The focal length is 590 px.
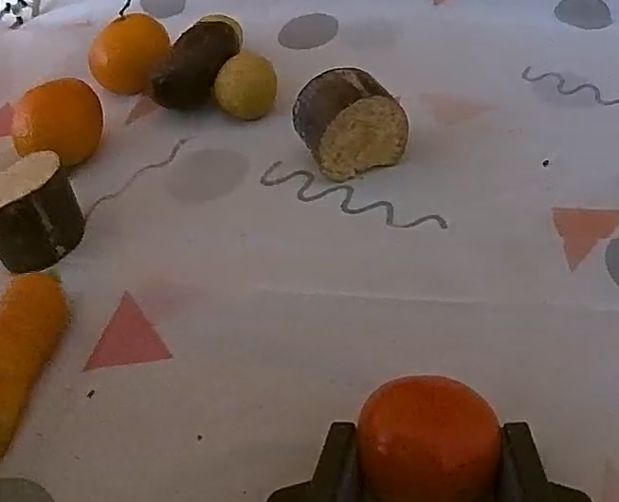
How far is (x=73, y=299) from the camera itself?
17.2 centimetres

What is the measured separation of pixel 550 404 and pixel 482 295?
0.037 meters

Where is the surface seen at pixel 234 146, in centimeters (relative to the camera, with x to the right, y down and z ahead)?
(-2.9, -4.0, 21.9)

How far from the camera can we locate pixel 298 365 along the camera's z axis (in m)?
0.144

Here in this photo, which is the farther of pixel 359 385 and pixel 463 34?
pixel 463 34

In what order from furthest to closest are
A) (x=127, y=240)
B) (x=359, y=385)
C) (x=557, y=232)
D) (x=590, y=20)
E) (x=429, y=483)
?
(x=590, y=20) > (x=127, y=240) > (x=557, y=232) > (x=359, y=385) > (x=429, y=483)

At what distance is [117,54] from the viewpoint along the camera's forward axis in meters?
0.250

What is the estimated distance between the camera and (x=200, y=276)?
0.564 feet

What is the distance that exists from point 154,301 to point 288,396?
0.176ft

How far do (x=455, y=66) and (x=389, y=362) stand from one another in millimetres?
154

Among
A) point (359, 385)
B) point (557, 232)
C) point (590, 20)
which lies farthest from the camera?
point (590, 20)

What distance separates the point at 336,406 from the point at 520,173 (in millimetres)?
104

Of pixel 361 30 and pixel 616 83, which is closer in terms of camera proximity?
pixel 616 83

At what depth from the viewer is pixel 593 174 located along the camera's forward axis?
179 mm

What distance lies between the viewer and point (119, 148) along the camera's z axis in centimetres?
23.1

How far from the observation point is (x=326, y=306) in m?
0.157

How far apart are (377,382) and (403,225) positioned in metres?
0.056

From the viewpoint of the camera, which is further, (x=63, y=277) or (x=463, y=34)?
(x=463, y=34)

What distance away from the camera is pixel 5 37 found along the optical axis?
1.095 ft

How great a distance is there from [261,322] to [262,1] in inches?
8.33

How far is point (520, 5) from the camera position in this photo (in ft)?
0.868

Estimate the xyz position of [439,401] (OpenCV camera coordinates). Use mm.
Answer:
(25, 29, 109)

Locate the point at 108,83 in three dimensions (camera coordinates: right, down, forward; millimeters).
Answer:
(-98, -79, 259)
